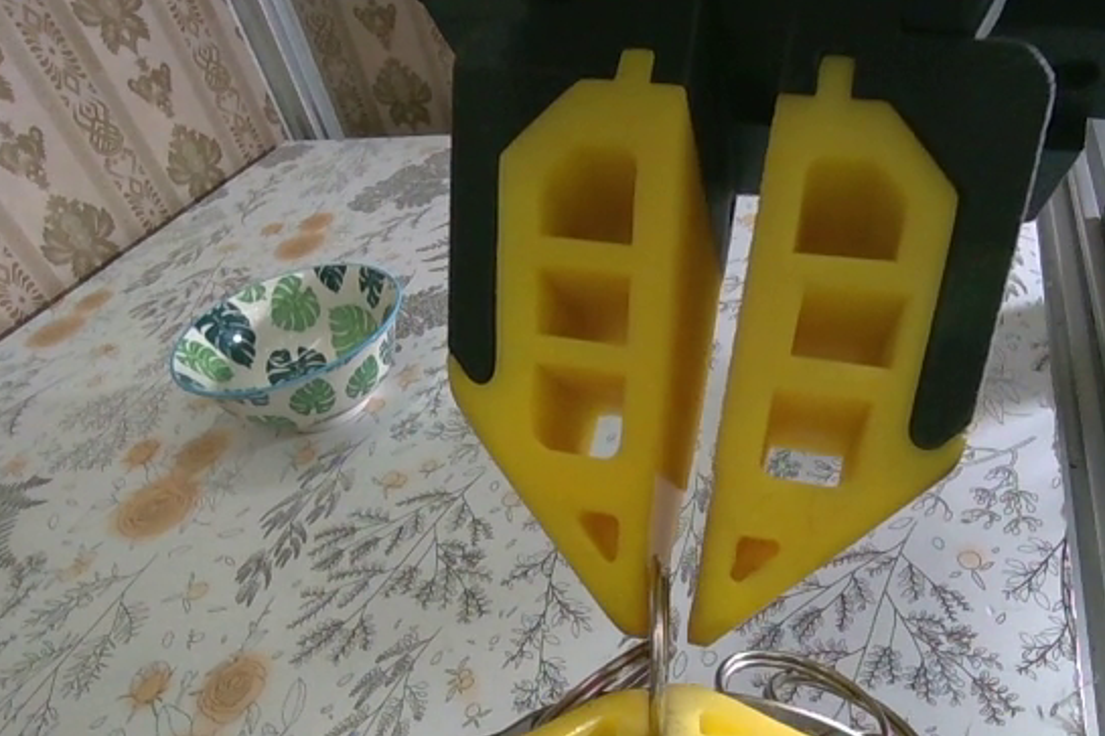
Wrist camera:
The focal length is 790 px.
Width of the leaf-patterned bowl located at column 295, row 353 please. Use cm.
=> Around 12.0 centimeters across.
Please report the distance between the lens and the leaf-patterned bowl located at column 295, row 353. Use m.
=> Around 0.468 meters.
